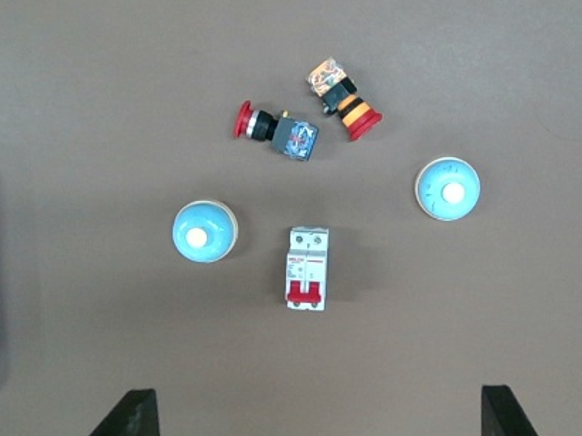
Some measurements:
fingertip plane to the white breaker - 13.4 inches
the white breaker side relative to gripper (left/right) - left
